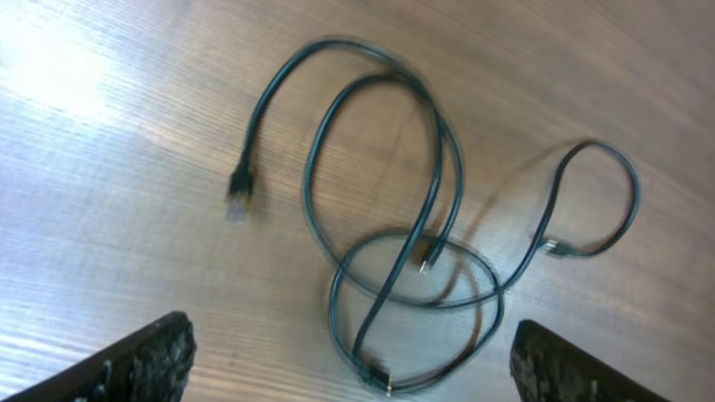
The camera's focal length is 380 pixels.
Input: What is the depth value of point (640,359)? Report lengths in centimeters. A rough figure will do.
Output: Estimated at 40 cm.
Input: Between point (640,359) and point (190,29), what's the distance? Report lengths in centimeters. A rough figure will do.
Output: roughly 52 cm
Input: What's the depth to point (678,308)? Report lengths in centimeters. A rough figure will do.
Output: Roughly 41 cm from the viewpoint.
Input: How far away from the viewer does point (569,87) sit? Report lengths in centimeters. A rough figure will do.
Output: It's 33 cm away.
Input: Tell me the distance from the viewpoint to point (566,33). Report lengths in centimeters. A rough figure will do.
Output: Roughly 33 cm from the viewpoint.
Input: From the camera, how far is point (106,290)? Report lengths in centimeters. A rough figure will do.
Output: 24 cm from the camera.
